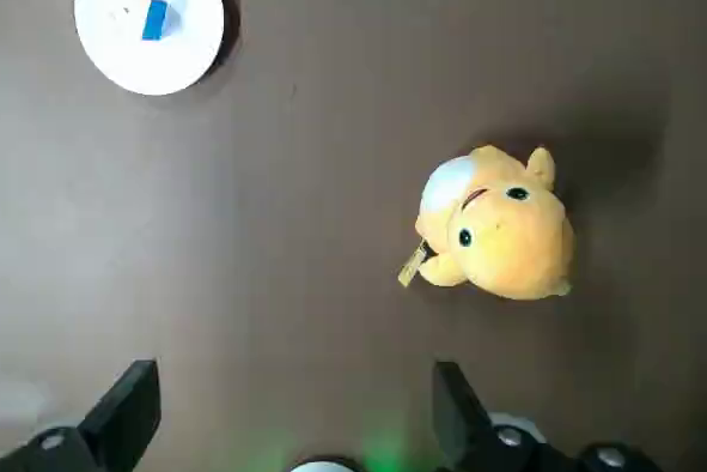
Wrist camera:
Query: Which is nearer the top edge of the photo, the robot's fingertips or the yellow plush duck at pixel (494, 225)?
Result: the yellow plush duck at pixel (494, 225)
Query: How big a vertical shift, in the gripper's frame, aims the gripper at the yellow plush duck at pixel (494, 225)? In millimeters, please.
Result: 4 up
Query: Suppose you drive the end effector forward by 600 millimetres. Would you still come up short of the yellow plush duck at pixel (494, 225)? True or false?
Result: false
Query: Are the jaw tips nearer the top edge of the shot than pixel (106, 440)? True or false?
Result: true
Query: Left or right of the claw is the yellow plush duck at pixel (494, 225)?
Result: right
